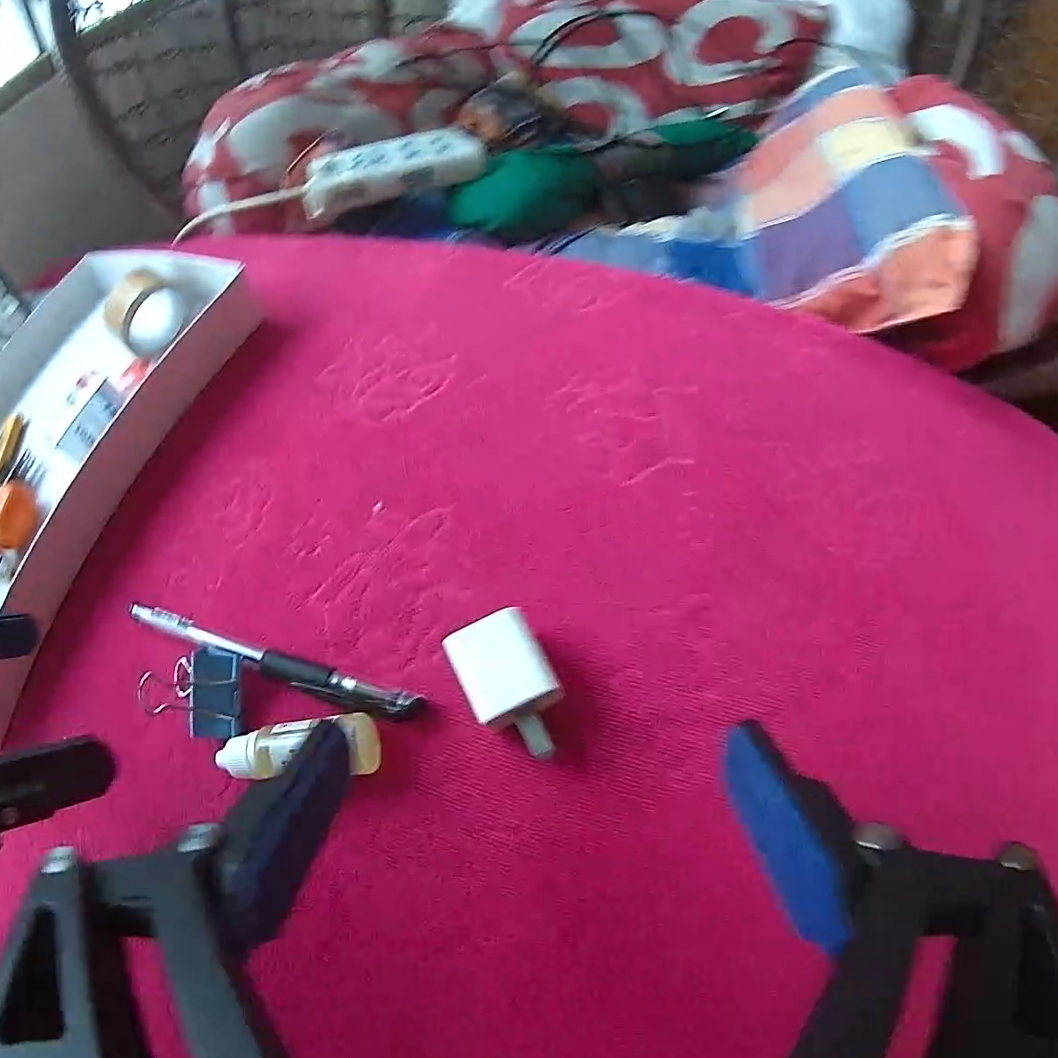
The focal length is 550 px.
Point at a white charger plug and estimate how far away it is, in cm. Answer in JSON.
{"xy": [505, 677], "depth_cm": 15.4}
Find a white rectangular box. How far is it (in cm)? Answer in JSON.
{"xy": [76, 489], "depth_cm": 18.7}
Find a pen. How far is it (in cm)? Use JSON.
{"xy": [308, 677], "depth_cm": 17.5}
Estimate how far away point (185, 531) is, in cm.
21.2
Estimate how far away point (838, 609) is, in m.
0.18
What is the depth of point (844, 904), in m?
0.06
